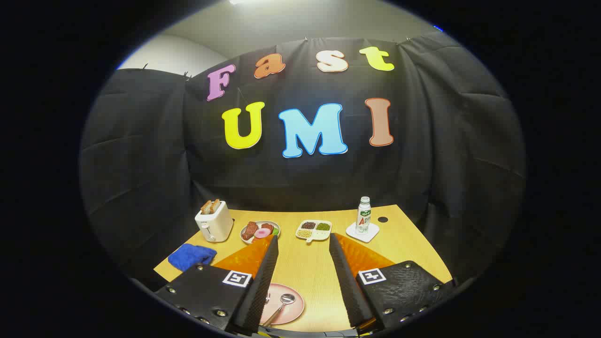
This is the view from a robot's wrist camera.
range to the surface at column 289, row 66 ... 68cm
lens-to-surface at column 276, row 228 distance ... 66cm
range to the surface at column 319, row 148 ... 78cm
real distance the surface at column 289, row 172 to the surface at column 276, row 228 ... 35cm
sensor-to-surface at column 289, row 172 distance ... 83cm
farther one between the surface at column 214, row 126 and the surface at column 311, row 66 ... the surface at column 214, row 126
